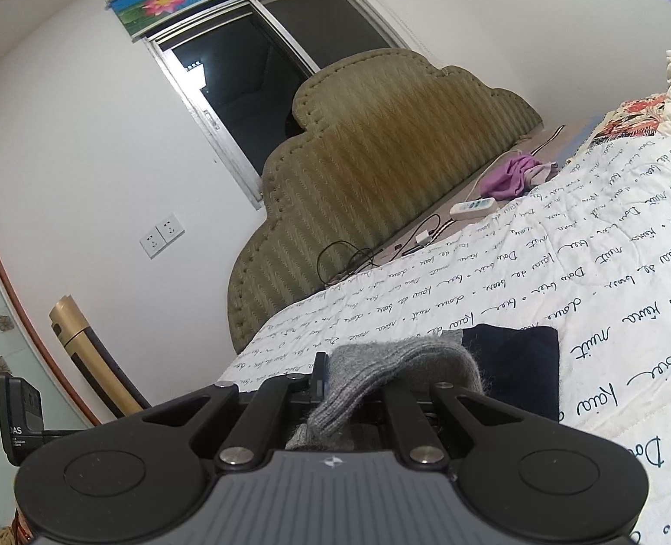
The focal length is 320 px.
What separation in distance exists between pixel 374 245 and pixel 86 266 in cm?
115.7

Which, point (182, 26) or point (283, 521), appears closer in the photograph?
point (283, 521)

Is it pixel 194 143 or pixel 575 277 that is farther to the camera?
pixel 194 143

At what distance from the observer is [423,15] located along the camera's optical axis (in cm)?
140.9

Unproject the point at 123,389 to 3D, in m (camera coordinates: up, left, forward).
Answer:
(-0.382, 0.705, 0.862)

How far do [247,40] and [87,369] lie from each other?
156.2 centimetres

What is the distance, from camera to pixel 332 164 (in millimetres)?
1218

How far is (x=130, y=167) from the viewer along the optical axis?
105.6 centimetres

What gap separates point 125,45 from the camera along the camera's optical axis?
39.56 inches

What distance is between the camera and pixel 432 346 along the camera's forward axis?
10.4cm

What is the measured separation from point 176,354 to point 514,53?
2.44 metres

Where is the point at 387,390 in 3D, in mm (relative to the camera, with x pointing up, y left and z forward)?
(-33, -15, 87)

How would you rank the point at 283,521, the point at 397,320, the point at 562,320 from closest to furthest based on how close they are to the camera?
the point at 283,521 → the point at 562,320 → the point at 397,320

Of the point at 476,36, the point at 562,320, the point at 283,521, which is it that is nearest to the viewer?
the point at 283,521

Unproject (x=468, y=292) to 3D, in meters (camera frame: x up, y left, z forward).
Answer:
(-0.028, -0.200, 0.463)

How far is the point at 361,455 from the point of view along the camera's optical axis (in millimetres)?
56

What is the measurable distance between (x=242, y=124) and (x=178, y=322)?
2.797 feet

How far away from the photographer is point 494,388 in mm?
253

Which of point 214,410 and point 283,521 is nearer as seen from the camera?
point 283,521

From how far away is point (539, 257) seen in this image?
407 mm

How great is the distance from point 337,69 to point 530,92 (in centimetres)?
128.6

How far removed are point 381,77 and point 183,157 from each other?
3.037 ft

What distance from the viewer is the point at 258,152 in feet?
4.16
